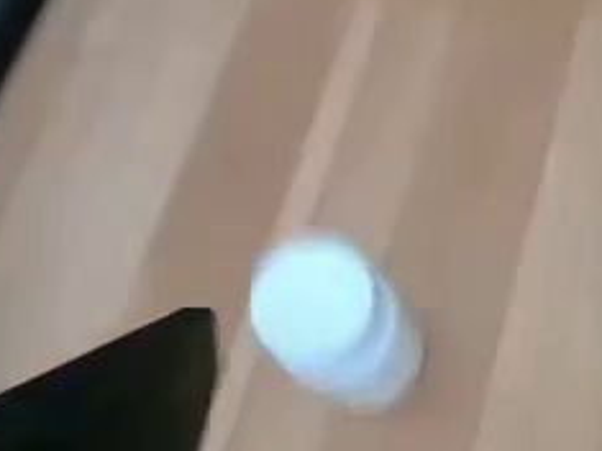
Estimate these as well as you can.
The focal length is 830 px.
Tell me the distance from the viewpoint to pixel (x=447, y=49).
33 cm
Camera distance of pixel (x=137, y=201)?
34 cm
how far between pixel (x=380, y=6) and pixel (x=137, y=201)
13 cm
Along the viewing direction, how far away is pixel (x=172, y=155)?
35 cm
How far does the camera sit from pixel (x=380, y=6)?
35 cm
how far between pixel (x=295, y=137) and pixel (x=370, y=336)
12 cm
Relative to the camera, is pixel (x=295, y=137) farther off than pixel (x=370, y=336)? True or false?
True
